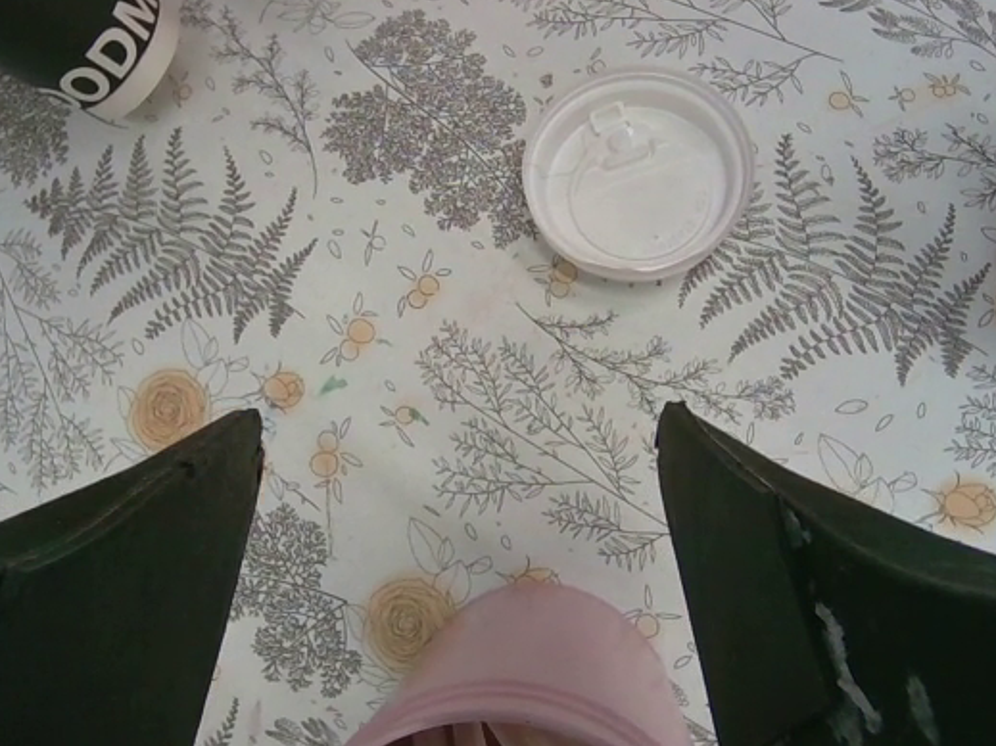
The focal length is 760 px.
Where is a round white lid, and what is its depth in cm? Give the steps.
Pixel: (641, 160)
Edge pixels: (524, 175), (751, 175)
Size in pixels = 751 - 524 = 227 px
Actual size ≈ 9.2 cm
Depth = focal length * actual size / size in pixels = 760 * 9.2 / 227 = 30.8 cm
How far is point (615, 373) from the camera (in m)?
0.320
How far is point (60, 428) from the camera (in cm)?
35.7
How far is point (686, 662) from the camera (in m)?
0.297
